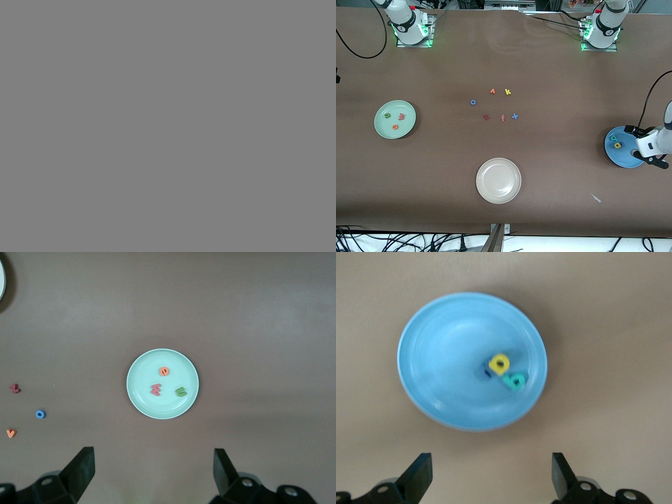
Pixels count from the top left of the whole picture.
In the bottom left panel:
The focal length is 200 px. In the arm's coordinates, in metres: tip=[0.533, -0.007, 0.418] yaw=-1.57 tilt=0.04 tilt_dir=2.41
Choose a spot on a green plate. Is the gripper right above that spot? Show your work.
Green plate: at (141, 399)
Where the gripper would land: (167, 378)
Error right in the image ≈ -0.076 m
Error up in the image ≈ -0.059 m
Image right, in the arm's axes = (cos(yaw), sin(yaw)) = (cos(-1.57), sin(-1.57)) = (0.001, -1.000)
Image up, in the arm's axes = (-sin(yaw), cos(yaw)) = (1.000, 0.001)
Move = error right × image right + error up × image up = -0.076 × (0.001, -1.000) + (-0.059) × (1.000, 0.001) = (-0.059, 0.076) m
Goal = tip + move = (0.533, -0.007) + (-0.059, 0.076) = (0.474, 0.069) m
Distance to move = √((-0.059)² + 0.076²) = 0.096 m
Lined up (within 0.02 m)? 0.096 ≥ 0.02, so no
